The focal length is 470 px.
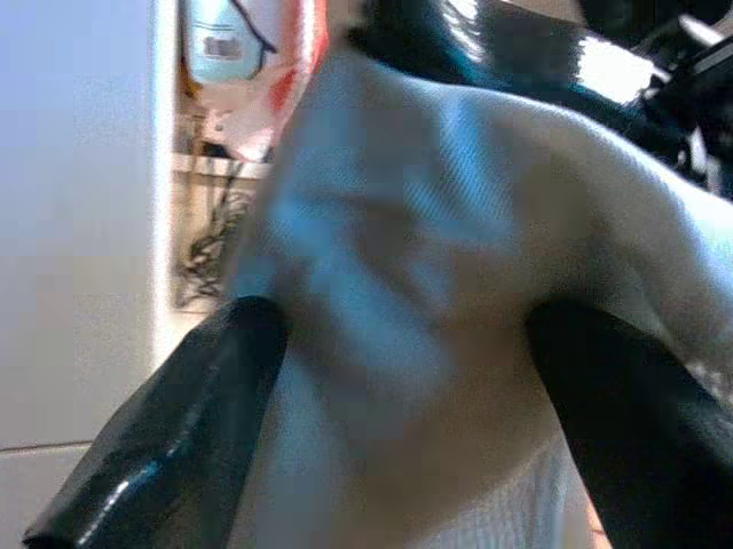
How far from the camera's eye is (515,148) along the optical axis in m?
0.082

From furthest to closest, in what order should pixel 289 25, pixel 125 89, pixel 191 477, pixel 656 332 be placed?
1. pixel 289 25
2. pixel 125 89
3. pixel 656 332
4. pixel 191 477

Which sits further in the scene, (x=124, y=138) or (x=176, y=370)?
(x=124, y=138)

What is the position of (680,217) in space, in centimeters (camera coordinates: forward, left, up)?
(7.4, -5.0, 0.9)

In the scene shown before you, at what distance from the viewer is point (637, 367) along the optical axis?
0.237ft

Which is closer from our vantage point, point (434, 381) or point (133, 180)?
point (434, 381)

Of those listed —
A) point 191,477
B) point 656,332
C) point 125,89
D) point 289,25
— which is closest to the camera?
point 191,477

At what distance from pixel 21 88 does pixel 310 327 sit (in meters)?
0.209

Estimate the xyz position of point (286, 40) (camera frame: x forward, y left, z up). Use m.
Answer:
(0.326, 0.059, 0.164)

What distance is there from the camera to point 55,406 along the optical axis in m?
0.248

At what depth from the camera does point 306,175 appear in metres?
0.096

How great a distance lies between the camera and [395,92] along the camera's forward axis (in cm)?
8.6

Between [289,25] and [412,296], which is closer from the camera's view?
[412,296]

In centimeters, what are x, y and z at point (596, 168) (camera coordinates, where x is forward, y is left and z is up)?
(7.9, -3.8, 1.8)

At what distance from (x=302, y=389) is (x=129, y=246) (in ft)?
0.621

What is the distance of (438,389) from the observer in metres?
0.094

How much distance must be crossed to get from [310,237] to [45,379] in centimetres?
22.4

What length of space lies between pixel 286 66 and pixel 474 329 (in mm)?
303

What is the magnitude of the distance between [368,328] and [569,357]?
38 millimetres

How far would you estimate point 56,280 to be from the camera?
234mm

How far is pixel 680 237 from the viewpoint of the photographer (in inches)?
2.94

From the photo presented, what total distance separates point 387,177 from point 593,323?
0.151ft

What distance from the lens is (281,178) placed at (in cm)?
10.0
